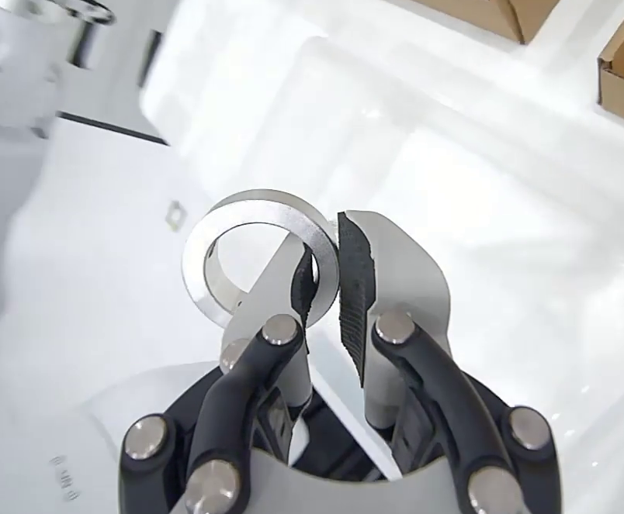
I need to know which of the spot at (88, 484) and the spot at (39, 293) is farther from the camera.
The spot at (39, 293), it's more distant.
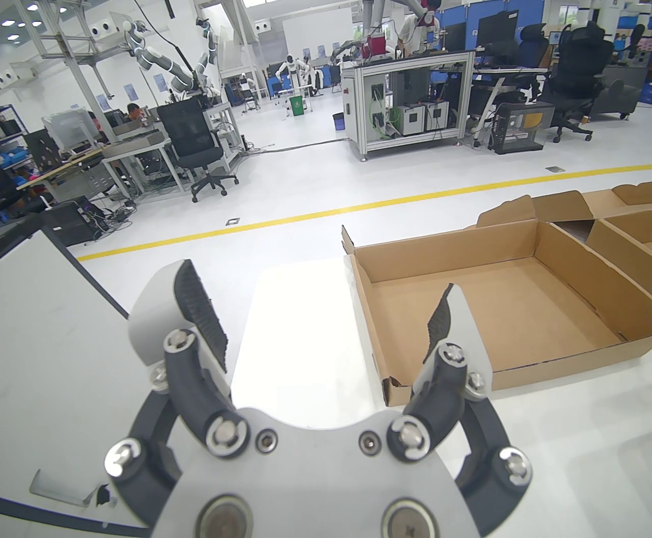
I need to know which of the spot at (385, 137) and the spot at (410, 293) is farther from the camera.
The spot at (385, 137), it's more distant.
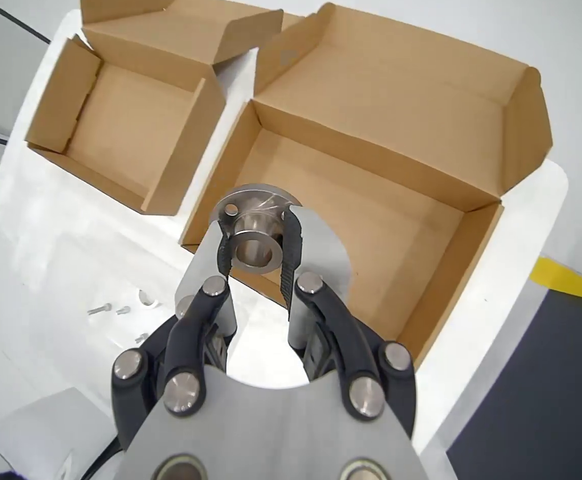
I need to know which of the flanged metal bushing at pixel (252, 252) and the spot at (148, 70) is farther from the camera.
The spot at (148, 70), it's more distant.
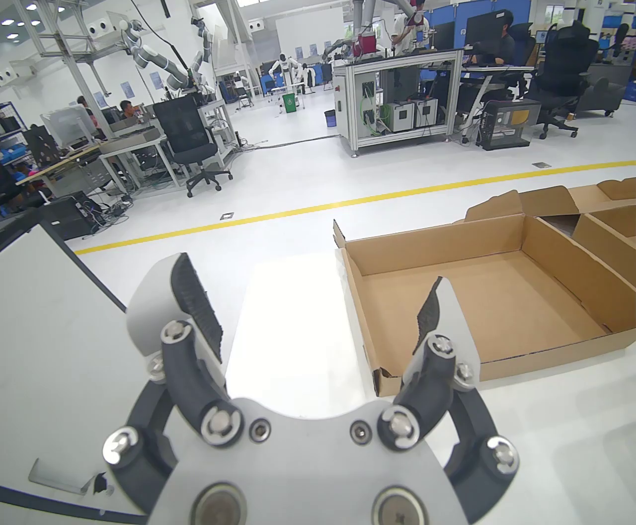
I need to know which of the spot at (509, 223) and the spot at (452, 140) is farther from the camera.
The spot at (452, 140), it's more distant.
